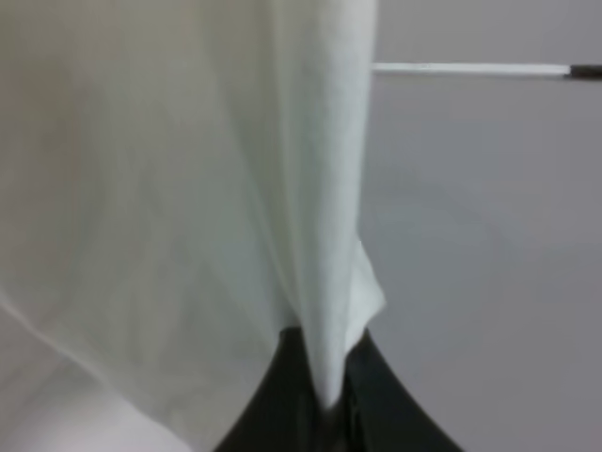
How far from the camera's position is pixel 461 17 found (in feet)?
0.865

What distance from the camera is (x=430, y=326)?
31.1 cm

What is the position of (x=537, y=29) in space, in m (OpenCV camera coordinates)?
(0.103, -0.087, 0.248)

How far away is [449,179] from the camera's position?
0.936 feet

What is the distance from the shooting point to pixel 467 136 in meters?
0.275

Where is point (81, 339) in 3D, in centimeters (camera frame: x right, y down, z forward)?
(-9.0, 4.5, 23.6)

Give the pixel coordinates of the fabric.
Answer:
(187, 187)

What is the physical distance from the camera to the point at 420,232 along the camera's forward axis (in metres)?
0.301

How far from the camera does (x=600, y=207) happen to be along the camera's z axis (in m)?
0.250

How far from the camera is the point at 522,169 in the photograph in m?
0.264

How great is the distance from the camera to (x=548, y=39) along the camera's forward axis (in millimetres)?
247

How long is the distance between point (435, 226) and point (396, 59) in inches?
3.41

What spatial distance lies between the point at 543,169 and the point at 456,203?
0.044 metres

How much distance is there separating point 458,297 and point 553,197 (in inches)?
2.78

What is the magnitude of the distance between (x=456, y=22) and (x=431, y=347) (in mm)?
168
